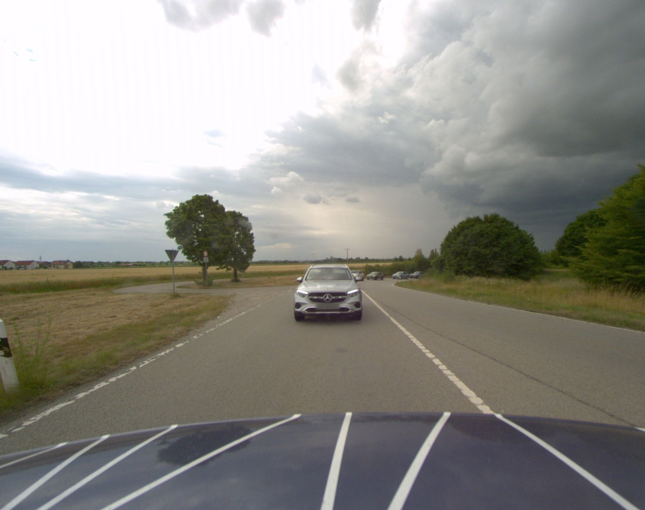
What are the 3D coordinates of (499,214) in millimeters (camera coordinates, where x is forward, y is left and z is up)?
(36970, -23834, 5397)

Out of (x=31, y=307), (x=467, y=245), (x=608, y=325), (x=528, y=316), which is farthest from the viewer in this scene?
(x=467, y=245)

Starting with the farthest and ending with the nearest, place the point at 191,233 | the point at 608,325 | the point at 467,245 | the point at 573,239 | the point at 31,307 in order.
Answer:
1. the point at 573,239
2. the point at 467,245
3. the point at 191,233
4. the point at 31,307
5. the point at 608,325

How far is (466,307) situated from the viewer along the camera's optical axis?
37.7ft

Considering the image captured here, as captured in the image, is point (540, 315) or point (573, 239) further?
point (573, 239)

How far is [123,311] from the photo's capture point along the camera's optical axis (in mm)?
12845

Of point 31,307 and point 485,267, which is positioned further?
point 485,267

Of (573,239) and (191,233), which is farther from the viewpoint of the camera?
(573,239)

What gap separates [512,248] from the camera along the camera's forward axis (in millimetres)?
26701

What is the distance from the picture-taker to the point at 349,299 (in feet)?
25.5

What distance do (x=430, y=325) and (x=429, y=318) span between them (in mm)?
1250

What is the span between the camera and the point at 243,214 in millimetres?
35015

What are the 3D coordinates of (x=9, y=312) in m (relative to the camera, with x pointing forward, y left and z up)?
(13.31, 12.91, -2.44)

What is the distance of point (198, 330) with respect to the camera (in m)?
8.03

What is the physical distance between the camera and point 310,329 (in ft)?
25.2

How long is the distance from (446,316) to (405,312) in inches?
58.1

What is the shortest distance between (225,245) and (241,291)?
346 inches

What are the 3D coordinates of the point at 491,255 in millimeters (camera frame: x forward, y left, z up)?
(26805, -16522, -47)

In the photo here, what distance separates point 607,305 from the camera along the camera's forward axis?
343 inches

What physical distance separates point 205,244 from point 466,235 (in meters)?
26.6

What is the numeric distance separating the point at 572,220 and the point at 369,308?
4788cm

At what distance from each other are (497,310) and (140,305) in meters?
16.1

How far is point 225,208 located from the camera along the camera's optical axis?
2924cm
